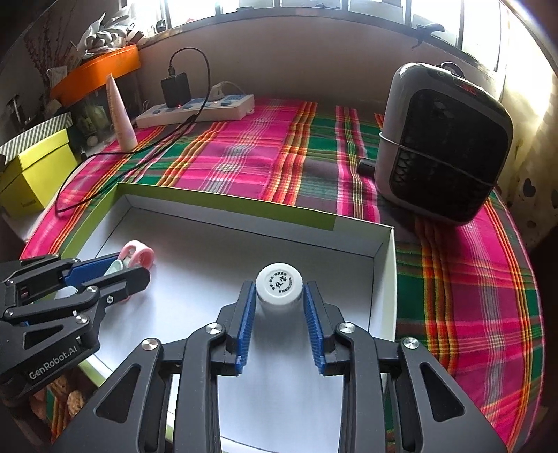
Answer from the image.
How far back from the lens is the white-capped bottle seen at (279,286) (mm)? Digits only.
117
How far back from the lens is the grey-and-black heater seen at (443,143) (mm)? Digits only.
112
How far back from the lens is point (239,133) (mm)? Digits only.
275
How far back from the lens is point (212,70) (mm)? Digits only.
378
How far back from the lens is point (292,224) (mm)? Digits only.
145
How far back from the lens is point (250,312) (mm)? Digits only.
97
